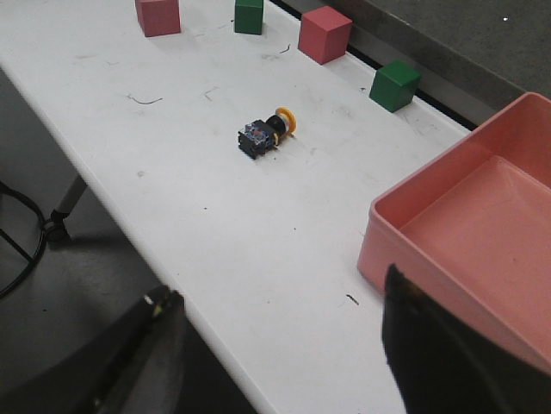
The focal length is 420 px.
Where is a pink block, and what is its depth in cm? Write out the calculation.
Position in the image: (325, 29)
Endpoints: (300, 29), (348, 40)
Apparent size = √((348 − 300)² + (40 − 29)²) = 49 px
Actual size ≈ 8.0 cm
Depth = focal length × actual size / apparent size = 420 × 8.0 / 49 = 68.6 cm
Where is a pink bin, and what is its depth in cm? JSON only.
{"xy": [463, 226], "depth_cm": 51.0}
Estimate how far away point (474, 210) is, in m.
0.527
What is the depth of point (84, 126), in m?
0.562
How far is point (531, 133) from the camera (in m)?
0.546
